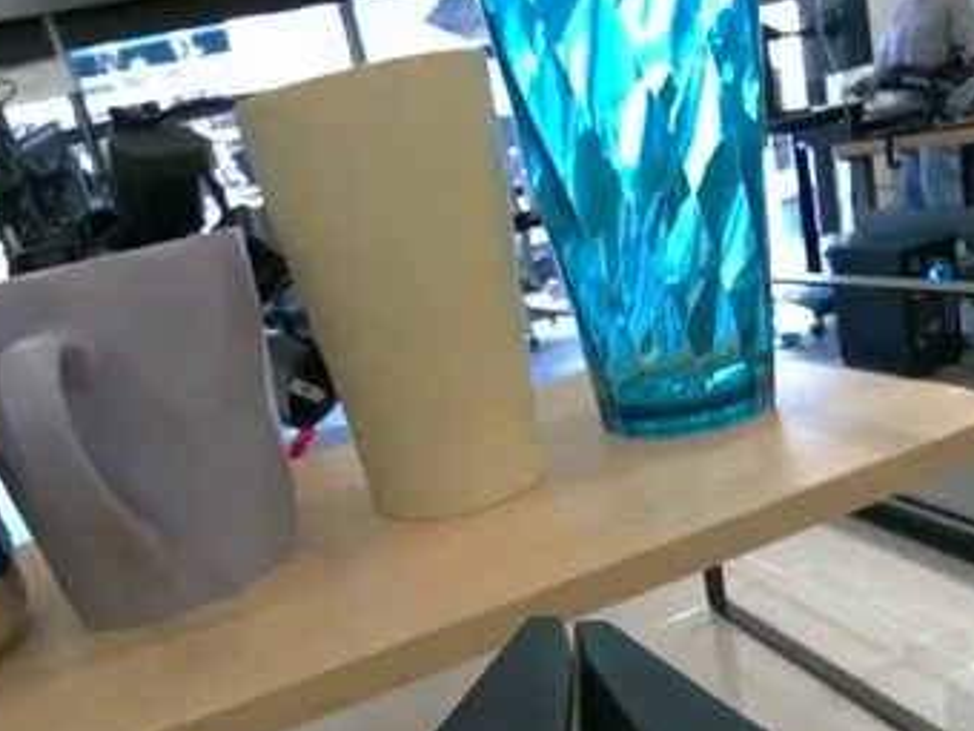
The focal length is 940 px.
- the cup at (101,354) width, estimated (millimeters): 74
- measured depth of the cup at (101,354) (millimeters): 232
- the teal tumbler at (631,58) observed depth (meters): 0.268
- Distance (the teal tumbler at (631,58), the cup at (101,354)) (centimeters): 16.9
